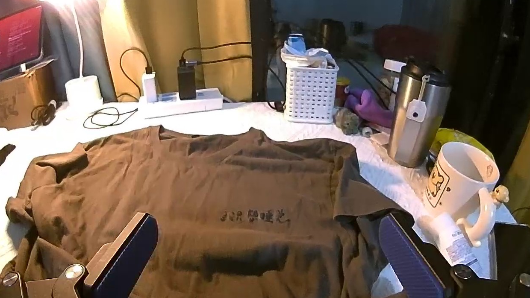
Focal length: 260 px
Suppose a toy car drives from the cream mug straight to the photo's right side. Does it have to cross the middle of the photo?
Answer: no
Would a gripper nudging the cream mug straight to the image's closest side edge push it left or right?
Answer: right
